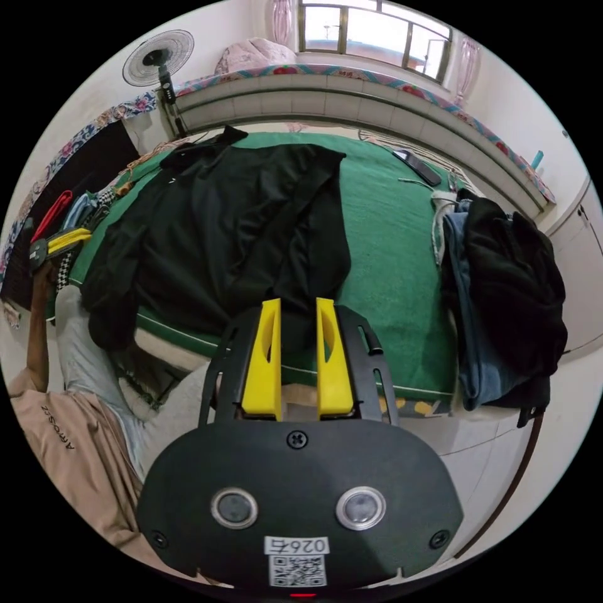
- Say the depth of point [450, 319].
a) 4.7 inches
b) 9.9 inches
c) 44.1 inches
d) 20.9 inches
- b
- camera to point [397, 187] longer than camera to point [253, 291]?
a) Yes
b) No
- a
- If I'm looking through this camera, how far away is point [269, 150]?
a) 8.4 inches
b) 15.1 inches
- b
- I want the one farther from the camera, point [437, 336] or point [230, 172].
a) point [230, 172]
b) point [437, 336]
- a
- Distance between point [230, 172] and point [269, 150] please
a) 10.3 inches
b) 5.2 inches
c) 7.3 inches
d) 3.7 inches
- b
